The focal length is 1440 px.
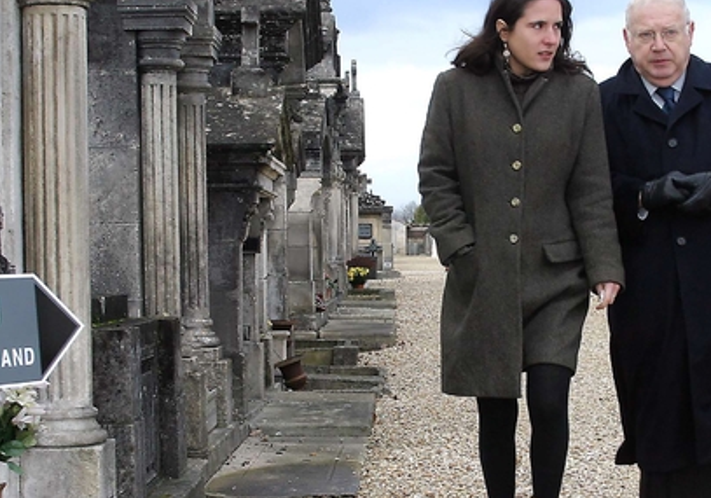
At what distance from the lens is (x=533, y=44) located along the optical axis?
16.4 ft

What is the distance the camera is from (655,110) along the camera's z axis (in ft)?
17.1

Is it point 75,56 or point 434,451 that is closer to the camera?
point 75,56

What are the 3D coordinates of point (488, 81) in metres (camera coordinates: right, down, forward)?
(0.47, -0.59, 5.10)

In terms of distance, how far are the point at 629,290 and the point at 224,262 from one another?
502cm

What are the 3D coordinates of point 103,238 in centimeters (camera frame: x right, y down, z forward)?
(-135, -6, 771)

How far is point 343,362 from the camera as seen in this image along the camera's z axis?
50.7 ft

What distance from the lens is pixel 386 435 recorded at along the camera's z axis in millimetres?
10161

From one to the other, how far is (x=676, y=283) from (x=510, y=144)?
773mm

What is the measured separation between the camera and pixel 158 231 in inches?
302

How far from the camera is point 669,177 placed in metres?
5.01

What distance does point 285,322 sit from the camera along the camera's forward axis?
13579mm

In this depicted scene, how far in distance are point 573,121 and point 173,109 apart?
3.26m

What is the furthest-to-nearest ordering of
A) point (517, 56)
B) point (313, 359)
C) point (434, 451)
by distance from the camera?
point (313, 359)
point (434, 451)
point (517, 56)

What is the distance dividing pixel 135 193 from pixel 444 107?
3.01 meters

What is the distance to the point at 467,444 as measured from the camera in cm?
965

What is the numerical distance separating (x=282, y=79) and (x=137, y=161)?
22.6 ft

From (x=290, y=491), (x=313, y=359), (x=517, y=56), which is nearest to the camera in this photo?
(x=517, y=56)

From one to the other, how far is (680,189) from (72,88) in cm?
223

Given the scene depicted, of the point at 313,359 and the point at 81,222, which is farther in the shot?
the point at 313,359

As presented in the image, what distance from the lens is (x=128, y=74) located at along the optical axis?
7.74 meters

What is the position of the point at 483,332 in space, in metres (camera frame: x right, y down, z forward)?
(0.44, 0.29, 4.90)
